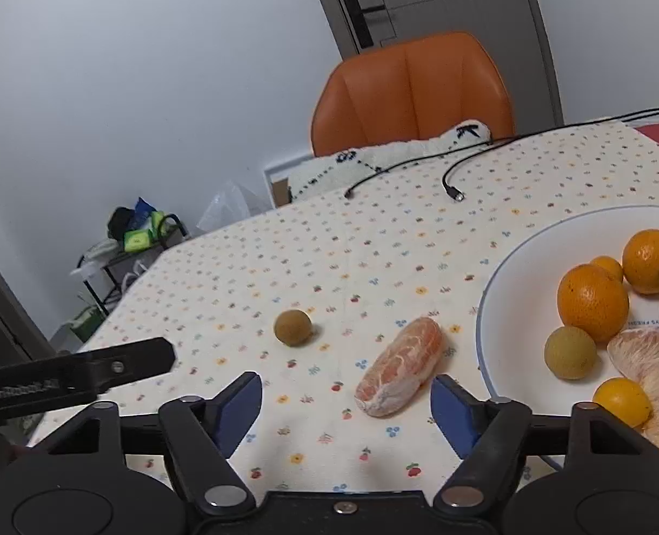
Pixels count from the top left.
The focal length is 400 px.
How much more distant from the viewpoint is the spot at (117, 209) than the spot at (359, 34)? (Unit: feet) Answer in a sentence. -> The spot at (117, 209) sits 1.2 feet further back.
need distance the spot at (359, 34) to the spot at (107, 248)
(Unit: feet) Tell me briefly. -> roughly 5.0 feet
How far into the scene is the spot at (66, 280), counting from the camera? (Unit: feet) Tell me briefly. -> Maybe 7.2 feet.
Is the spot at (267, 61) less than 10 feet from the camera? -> yes
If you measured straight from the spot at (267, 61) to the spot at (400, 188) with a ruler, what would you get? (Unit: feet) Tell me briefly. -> Straight line: 4.5 feet.
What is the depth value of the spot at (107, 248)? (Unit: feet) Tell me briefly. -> Roughly 6.0 feet from the viewpoint.
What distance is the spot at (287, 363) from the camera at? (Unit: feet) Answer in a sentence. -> It's roughly 0.9 feet from the lens.
